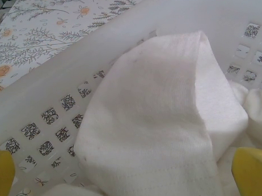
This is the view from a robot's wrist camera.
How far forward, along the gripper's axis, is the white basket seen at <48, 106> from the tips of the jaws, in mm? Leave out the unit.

16

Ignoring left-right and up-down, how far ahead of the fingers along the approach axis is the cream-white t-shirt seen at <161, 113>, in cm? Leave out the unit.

1.0

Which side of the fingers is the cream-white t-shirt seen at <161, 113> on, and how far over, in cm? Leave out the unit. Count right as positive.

+1.7

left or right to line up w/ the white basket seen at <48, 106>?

left

